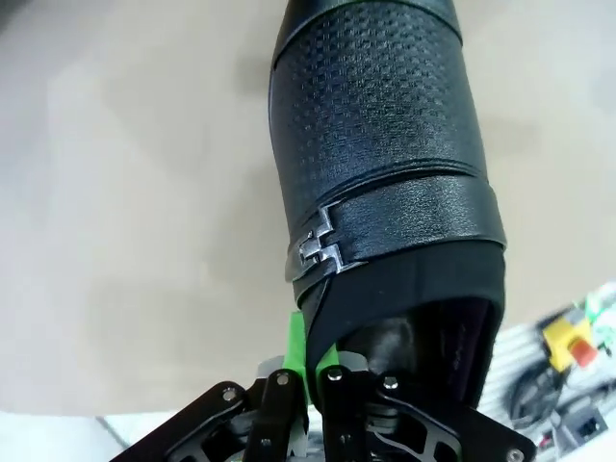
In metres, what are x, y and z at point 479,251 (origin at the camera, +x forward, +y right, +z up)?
(0.104, 0.055, -0.005)

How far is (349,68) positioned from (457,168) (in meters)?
0.050

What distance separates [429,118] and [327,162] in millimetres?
38

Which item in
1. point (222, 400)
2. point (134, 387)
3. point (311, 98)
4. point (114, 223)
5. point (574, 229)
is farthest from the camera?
point (134, 387)

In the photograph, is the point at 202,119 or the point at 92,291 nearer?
the point at 202,119

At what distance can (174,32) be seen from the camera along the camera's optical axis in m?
0.173

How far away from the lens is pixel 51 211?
0.682ft

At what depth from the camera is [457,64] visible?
116 millimetres

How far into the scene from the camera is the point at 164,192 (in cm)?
21.1

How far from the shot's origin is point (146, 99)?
18.7 centimetres

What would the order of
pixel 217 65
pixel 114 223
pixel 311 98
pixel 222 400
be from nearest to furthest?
1. pixel 222 400
2. pixel 311 98
3. pixel 217 65
4. pixel 114 223

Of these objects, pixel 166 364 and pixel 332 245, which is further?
pixel 166 364

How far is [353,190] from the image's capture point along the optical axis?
11.2cm

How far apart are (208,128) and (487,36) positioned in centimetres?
19.2

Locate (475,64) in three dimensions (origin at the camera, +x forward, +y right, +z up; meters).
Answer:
(0.191, 0.109, 0.114)

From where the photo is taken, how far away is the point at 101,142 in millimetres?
194

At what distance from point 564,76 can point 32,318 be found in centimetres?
49.1

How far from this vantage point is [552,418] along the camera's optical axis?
55.3 cm

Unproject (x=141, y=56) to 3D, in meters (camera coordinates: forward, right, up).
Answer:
(0.176, -0.103, 0.111)

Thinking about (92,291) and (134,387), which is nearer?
(92,291)

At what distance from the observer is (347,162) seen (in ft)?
0.371

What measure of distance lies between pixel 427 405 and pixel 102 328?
0.862ft

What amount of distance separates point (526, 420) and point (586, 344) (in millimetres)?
223
